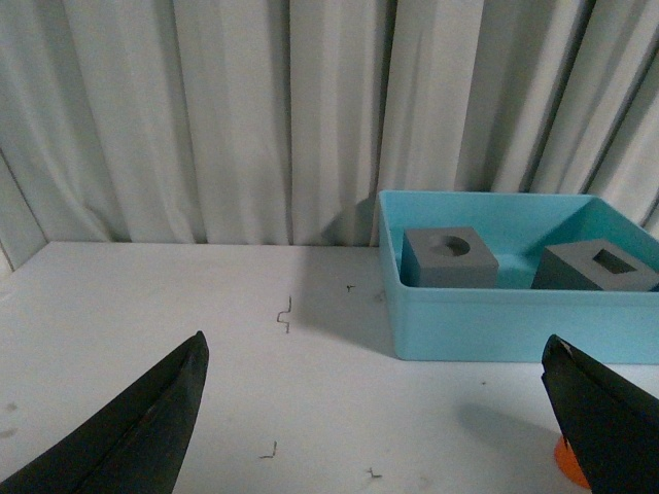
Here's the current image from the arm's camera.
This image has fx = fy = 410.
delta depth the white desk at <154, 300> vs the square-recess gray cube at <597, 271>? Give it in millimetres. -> 78
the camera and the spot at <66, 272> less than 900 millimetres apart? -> Yes
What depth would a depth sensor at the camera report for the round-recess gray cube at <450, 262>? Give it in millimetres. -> 447
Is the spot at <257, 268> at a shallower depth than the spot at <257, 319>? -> No
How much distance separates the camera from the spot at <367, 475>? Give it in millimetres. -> 338
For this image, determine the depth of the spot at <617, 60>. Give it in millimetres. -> 487
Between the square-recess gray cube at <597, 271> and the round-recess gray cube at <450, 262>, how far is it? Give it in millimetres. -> 167
